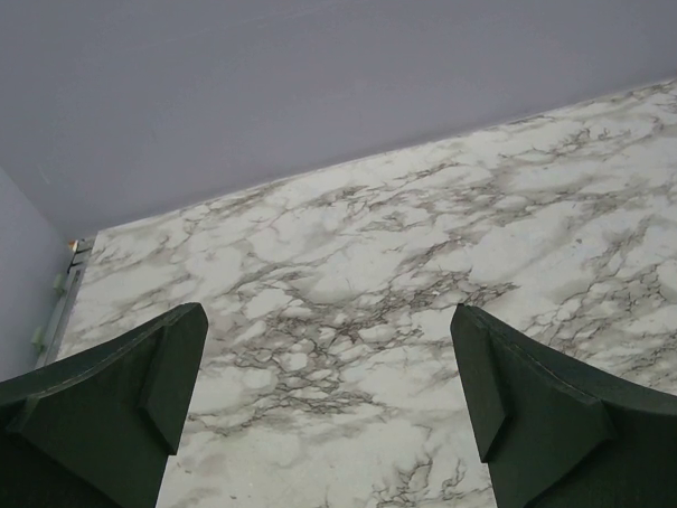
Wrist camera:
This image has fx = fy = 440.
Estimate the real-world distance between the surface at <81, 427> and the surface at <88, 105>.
roughly 64.2 cm
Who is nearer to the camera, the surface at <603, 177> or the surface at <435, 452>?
the surface at <435, 452>
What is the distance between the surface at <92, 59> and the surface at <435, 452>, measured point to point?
roughly 61.1 cm
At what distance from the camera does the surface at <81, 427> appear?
roughly 8.2 cm
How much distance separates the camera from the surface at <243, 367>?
roughly 47.5 cm
